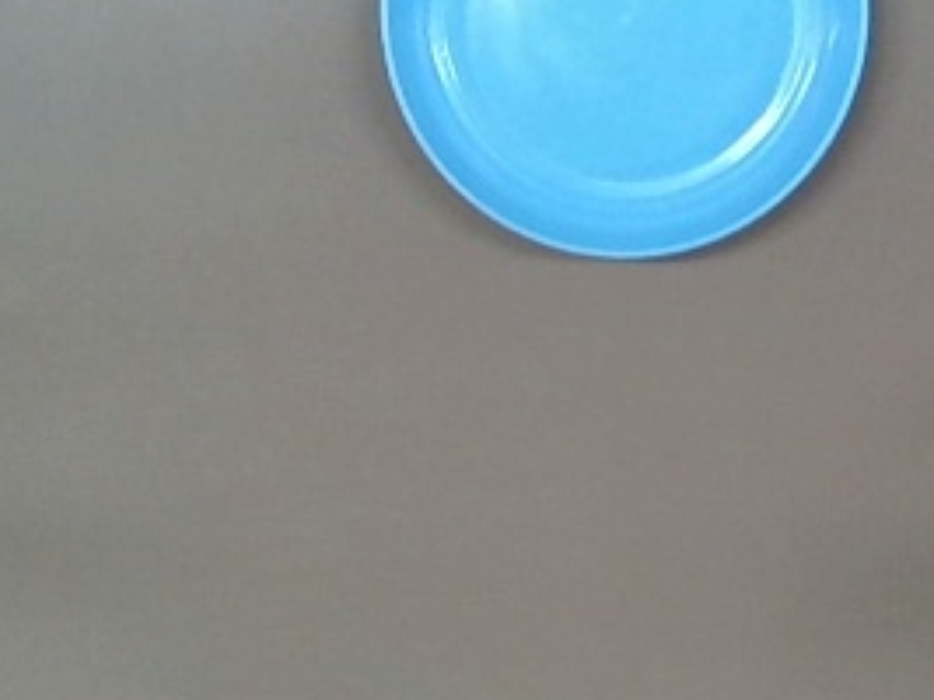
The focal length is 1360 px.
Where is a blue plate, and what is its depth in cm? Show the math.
Pixel: (620, 8)
Endpoints: (383, 10), (865, 10)
Size in the image = 865 - 383 = 482 px
True size: about 19.9 cm
Depth = focal length * true size / size in the image = 1360 * 19.9 / 482 = 56.1 cm
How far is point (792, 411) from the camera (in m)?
0.60
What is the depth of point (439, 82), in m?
0.57
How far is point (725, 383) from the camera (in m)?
0.60
